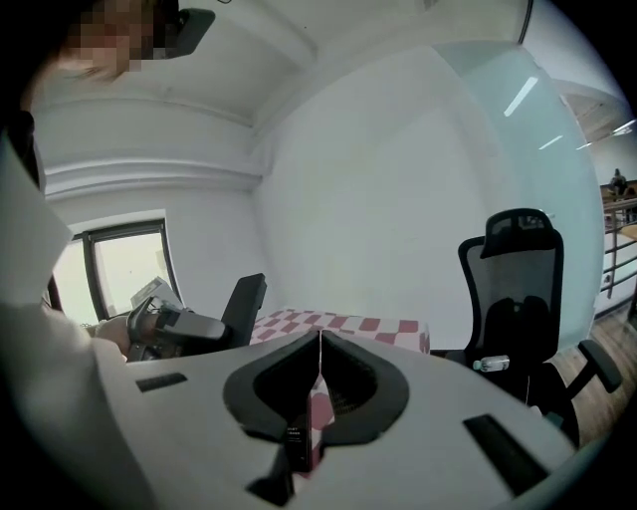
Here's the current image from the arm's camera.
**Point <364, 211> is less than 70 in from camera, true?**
yes

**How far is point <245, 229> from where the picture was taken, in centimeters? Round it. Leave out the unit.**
175

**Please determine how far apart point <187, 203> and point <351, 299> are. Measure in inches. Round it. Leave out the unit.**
75

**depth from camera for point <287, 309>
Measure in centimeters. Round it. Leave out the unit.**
86

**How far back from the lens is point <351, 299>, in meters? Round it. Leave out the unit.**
1.25

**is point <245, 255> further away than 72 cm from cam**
yes

